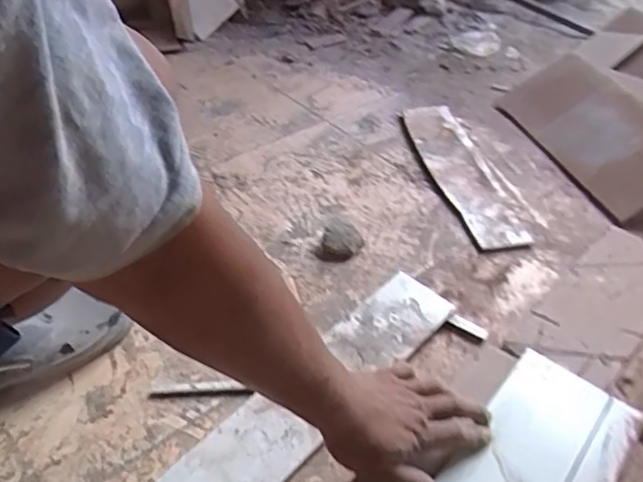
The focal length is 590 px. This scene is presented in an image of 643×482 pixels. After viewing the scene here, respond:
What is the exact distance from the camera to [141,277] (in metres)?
0.336

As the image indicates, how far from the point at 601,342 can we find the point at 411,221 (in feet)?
1.127

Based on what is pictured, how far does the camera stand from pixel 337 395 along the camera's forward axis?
0.444 meters

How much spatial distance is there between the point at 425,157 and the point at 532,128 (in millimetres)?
266

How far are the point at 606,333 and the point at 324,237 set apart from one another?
38.8 cm

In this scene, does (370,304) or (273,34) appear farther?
(273,34)

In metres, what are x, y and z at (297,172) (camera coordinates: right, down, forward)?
(-0.040, -0.116, 0.992)

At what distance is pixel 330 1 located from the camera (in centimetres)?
144.8

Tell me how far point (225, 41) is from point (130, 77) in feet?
3.818

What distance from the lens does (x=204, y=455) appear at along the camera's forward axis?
1.935 feet

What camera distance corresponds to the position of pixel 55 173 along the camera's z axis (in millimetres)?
230

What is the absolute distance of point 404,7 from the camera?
144.6 cm

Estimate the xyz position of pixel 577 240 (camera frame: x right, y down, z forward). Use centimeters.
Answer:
(38.5, -0.1, 86.9)

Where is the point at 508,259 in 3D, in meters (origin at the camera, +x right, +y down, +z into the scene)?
(0.270, 0.026, 0.839)

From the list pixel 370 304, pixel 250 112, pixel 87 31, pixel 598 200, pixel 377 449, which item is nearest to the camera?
pixel 87 31

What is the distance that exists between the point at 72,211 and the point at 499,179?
2.762 ft

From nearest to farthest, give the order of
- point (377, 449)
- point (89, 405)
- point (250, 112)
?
point (377, 449) → point (89, 405) → point (250, 112)

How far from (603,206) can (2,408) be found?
0.895 m

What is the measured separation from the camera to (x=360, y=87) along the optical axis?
1224 mm

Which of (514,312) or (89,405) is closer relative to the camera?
(89,405)

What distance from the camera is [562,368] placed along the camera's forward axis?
60.6 cm

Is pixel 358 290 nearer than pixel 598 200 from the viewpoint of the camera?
Yes

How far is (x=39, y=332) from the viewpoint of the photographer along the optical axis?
635mm
